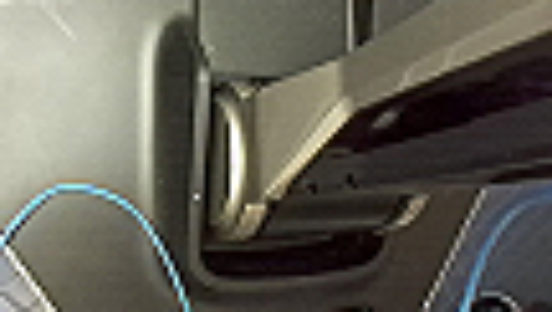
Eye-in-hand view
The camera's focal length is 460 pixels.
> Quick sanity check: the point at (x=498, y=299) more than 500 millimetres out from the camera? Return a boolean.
True
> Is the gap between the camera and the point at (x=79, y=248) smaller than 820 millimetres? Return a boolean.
True
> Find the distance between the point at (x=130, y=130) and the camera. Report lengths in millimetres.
About 366 millimetres.
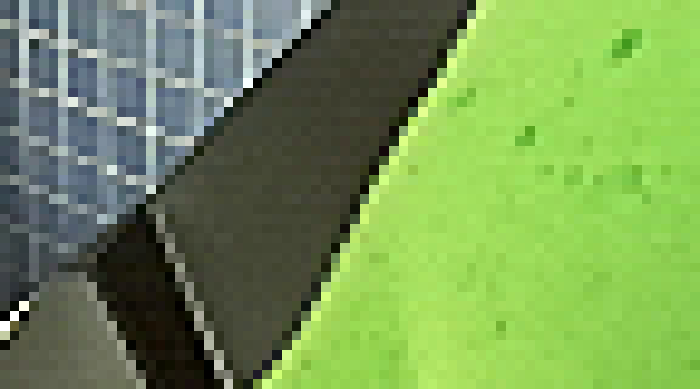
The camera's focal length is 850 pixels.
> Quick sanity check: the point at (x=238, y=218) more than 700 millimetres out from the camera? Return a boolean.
False
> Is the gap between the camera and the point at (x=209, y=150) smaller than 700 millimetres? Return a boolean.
True
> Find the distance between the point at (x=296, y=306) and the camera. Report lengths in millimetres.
About 394 millimetres.
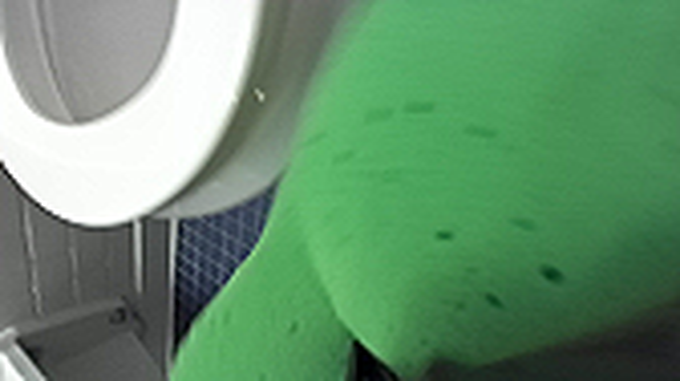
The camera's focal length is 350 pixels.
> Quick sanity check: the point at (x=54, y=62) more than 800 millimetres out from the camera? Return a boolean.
False
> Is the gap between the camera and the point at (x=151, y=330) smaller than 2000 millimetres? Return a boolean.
True
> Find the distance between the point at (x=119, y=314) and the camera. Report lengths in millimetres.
About 969 millimetres.
